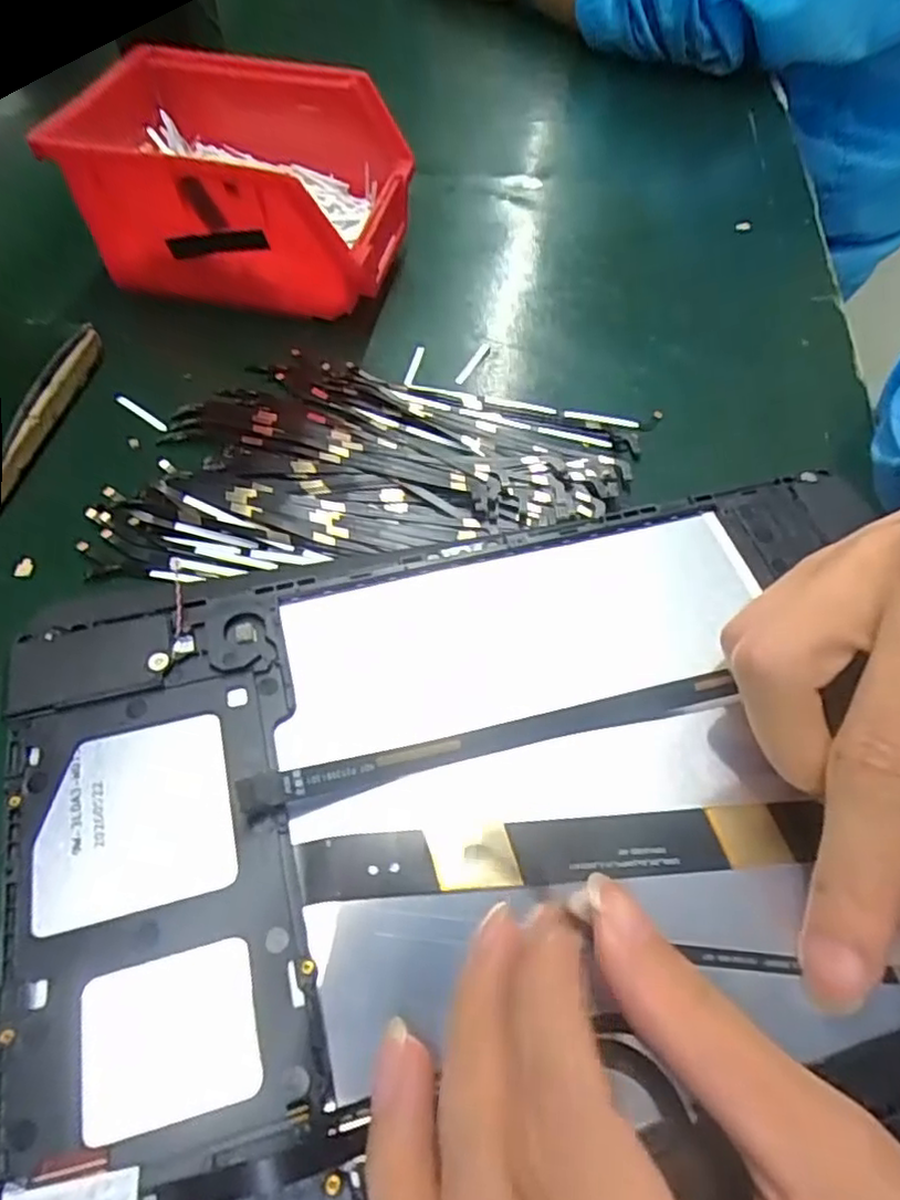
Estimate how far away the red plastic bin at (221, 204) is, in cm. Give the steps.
Edge pixels: (27, 138), (411, 181)
True size ≈ 18.1 cm
Size in the image = √((411 - 27)² + (181 - 138)²) = 386 px
Focal length ≈ 710 px
Distance from the camera = focal length · true size / size in the image = 710 · 18.1 / 386 = 33.3 cm
